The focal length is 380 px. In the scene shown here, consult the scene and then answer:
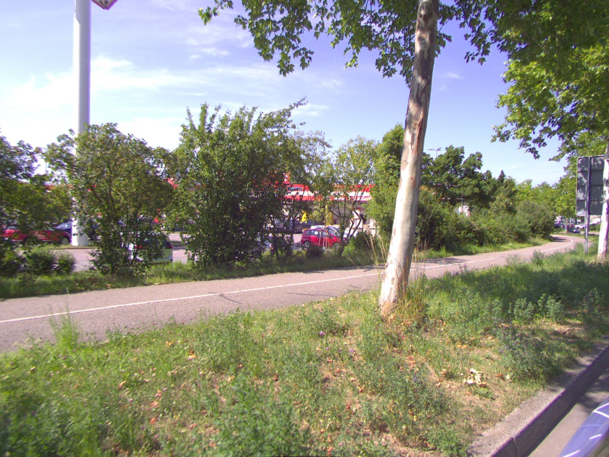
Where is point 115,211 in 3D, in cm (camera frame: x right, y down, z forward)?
(-513, -45, 1022)

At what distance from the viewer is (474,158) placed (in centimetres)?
3370

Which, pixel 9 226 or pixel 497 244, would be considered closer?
pixel 9 226

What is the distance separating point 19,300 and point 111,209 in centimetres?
347

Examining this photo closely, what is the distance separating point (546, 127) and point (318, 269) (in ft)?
44.5

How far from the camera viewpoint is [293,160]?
1341 centimetres

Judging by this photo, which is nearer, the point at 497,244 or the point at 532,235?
the point at 497,244

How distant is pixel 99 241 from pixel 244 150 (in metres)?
4.52

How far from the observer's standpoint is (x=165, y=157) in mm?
10463

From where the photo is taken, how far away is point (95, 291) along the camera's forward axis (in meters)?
7.74

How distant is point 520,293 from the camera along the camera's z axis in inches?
285

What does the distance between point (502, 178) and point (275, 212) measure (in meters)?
58.2

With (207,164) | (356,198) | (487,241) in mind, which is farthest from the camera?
(487,241)

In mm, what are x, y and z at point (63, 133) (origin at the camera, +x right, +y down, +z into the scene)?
(-5851, -2211, 9119)

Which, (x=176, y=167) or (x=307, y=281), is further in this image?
(x=176, y=167)

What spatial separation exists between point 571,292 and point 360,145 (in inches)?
391

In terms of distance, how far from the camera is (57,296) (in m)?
7.07

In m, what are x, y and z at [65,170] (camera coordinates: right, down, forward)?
(-5.95, -1.40, 9.35)

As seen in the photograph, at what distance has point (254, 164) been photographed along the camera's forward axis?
1165 centimetres

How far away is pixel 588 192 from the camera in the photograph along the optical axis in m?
20.4

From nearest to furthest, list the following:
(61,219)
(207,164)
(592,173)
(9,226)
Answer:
(9,226), (61,219), (207,164), (592,173)

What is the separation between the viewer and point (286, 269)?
11.4 meters

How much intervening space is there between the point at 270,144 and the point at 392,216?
890 centimetres
